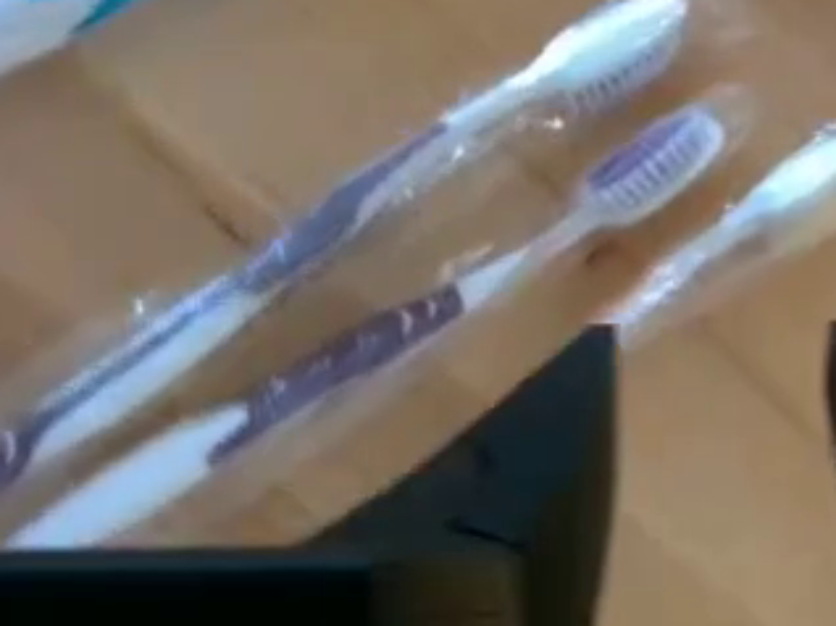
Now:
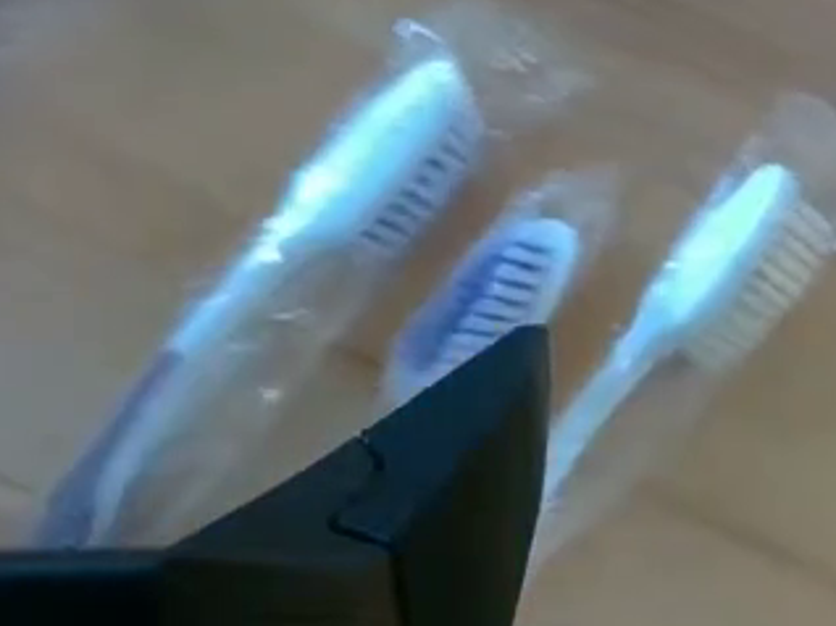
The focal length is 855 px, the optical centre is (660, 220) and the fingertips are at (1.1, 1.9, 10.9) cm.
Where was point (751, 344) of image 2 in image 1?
[806, 249]
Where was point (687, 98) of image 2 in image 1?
[820, 65]
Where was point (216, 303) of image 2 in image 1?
[475, 106]
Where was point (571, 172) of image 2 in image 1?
[731, 90]
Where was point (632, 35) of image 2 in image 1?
[796, 11]
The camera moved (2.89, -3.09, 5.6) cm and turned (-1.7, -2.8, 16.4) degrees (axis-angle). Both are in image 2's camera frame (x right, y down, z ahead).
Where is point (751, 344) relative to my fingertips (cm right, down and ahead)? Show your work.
Same point in image 1: (806, 249)
Lens distortion: small
With the camera's turn undone = (806, 249) rotated by (1.7, 2.8, -16.4) degrees = (848, 175)
Shift in y = 175 - 344 = -169 px
Pixels from centre = 175 - 220 = -45 px
Depth = (focal length * move down - pixels from centre * move ahead) / shift = (855 * (-3.09) - (-45) * 5.6) / (-169) = (-2641.95 - (-252)) / (-169) = -2389.95 / (-169) = 14.1 cm
Right of the camera = (x - centre x) * depth / focal length = (751 - 660) * 14.1 / 855 = 1.5 cm
Down from the camera = (y - centre y) * depth / focal length = (344 - 220) * 14.1 / 855 = 2.0 cm
Offset = (right, down, depth) - fingertips = (1.5, 2.0, 14.1) - (1.1, 1.9, 10.9) = (0.4, 0.1, 3.2) cm
If I closed now, would that point be between the fingertips? no
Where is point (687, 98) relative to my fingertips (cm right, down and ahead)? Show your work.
Same point in image 1: (820, 65)
Lens distortion: small
With the camera's turn undone = (820, 65) rotated by (1.7, 2.8, -16.4) degrees = (809, -8)
Shift in x = 809 - 687 = 122 px
Pixels from centre = 809 - 660 = 149 px
Depth = (focal length * move right - pixels from centre * move ahead) / shift = (855 * 2.89 - 149 * 5.6) / 122 = (2470.95 - 834.4) / 122 = 1636.55 / 122 = 13.4 cm
Right of the camera = (x - centre x) * depth / focal length = (687 - 660) * 13.4 / 855 = 0.4 cm
Down from the camera = (y - centre y) * depth / focal length = (98 - 220) * 13.4 / 855 = -1.9 cm
Offset = (right, down, depth) - fingertips = (0.4, -1.9, 13.4) - (1.1, 1.9, 10.9) = (-0.7, -3.8, 2.5) cm
If I closed now, would that point be between the fingertips? no
